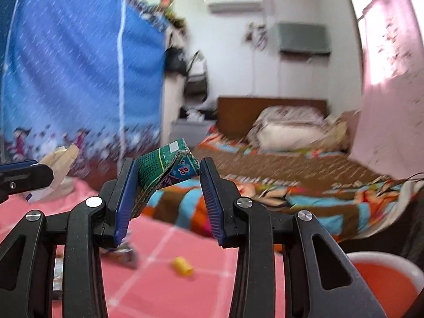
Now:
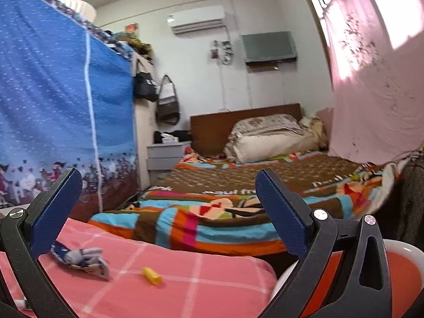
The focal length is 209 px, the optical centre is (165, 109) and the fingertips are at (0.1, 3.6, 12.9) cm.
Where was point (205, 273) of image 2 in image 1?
[235, 267]
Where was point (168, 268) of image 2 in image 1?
[199, 259]
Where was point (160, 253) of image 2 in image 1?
[190, 241]
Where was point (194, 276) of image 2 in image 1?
[225, 270]
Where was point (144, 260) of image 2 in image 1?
[174, 247]
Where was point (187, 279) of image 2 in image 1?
[218, 272]
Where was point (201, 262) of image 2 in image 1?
[233, 255]
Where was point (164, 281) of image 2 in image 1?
[195, 274]
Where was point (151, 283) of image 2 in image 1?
[181, 274]
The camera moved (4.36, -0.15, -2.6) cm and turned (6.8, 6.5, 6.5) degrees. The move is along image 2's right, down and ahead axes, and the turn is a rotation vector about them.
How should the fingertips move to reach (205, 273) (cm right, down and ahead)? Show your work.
Match in image 1: (235, 267)
Lens distortion: too large to triangulate
Depth ~ 22.6 cm
Right of the camera ~ 5.8 cm
Down from the camera ~ 23.8 cm
Offset = (right, down, depth) - fingertips = (5.8, 23.8, 22.6) - (0.1, 3.6, 12.9) = (5.7, 20.2, 9.7) cm
If I closed now, would that point be between the fingertips? no
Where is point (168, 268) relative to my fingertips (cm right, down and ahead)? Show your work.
Match in image 1: (199, 259)
Lens distortion: too large to triangulate
Depth ~ 24.4 cm
Right of the camera ~ 0.4 cm
Down from the camera ~ 23.8 cm
Offset = (right, down, depth) - fingertips = (0.4, 23.8, 24.4) - (0.1, 3.6, 12.9) = (0.3, 20.2, 11.5) cm
If I closed now, would that point be between the fingertips? no
